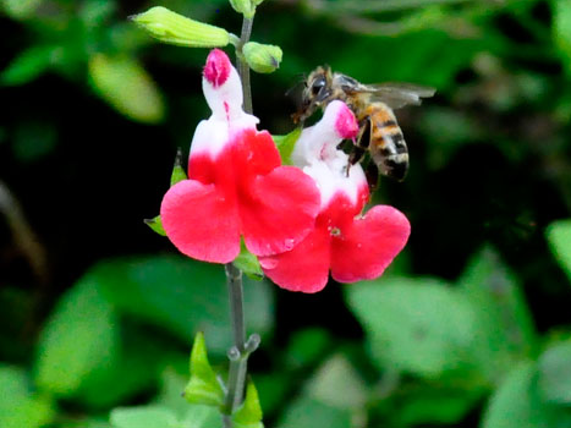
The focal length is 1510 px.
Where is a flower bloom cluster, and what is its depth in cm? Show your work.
Pixel: (278, 196)
Edge pixels: (192, 144), (390, 262)
Size in the image = sqrt((390 - 192)^2 + (262 - 144)^2) = 230 px
Real size: about 2.3 cm
Distance = focal length * real size / size in the image = 1510 * 2.3 / 230 = 15.1 cm
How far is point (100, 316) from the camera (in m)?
0.239
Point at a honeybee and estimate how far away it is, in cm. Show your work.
Pixel: (367, 116)
Edge pixels: (311, 72), (407, 155)
Size in the image = sqrt((407 - 311)^2 + (155 - 72)^2) = 127 px
Real size: about 1.4 cm
Distance = focal length * real size / size in the image = 1510 * 1.4 / 127 = 16.6 cm
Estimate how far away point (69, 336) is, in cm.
23.6
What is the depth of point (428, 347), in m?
0.244
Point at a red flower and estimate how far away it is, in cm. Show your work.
Pixel: (236, 184)
Edge pixels: (217, 49), (248, 250)
Size in the image = sqrt((248 - 217)^2 + (250 - 49)^2) = 203 px
Real size: about 2.0 cm
Distance = focal length * real size / size in the image = 1510 * 2.0 / 203 = 14.9 cm
